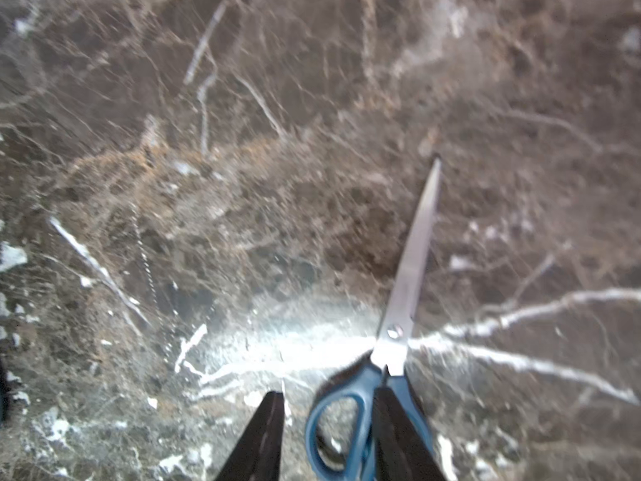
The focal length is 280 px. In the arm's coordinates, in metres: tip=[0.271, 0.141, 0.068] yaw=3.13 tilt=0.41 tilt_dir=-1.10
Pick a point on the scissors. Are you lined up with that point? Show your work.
Scissors: pixel (388, 355)
Spot straight below the gripper: (344, 336)
Error right in the picture ≈ 0.023 m
Error up in the picture ≈ -0.006 m
Picture right, in the arm's axes = (cos(yaw), sin(yaw)) = (cos(3.13), sin(3.13)) = (-1.000, 0.012)
Picture up, in the arm's axes = (-sin(yaw), cos(yaw)) = (-0.012, -1.000)
Move = error right * picture right + error up * picture up = 0.023 * (-1.000, 0.012) + (-0.006) * (-0.012, -1.000) = (-0.023, 0.006) m
New position = tip + move = (0.271, 0.141) + (-0.023, 0.006) = (0.248, 0.147) m
Length of the move = sqrt((-0.023)^2 + 0.006^2) = 0.024 m
Lined up (within 0.02 m)? 0.024 >= 0.02, so no
